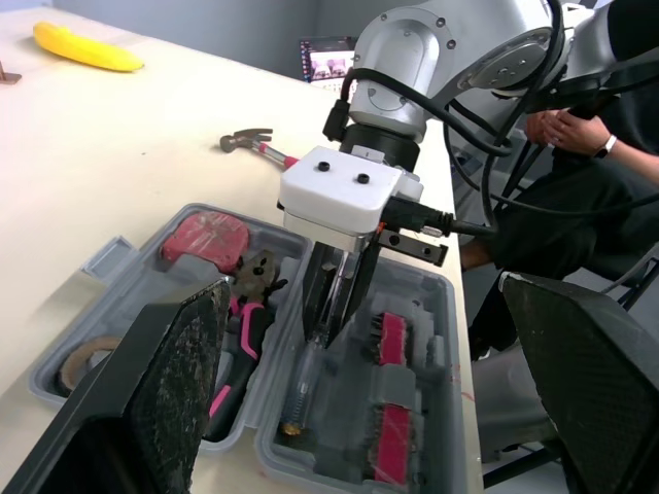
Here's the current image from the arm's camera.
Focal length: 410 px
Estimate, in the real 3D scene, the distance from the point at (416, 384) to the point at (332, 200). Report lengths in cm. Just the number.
16.0
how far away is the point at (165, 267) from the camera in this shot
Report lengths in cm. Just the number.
30.2
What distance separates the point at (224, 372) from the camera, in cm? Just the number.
24.4
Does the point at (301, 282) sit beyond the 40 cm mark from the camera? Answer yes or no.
no
